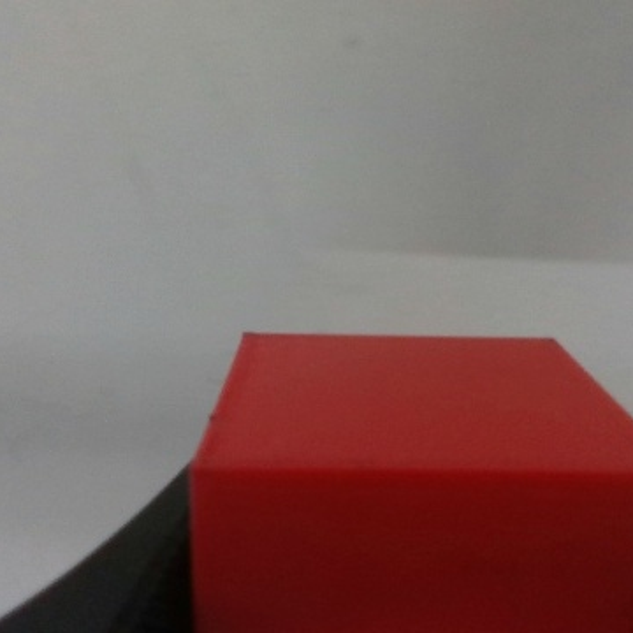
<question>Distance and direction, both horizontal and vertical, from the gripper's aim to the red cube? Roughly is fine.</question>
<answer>Right 0 centimetres, then up 2 centimetres</answer>
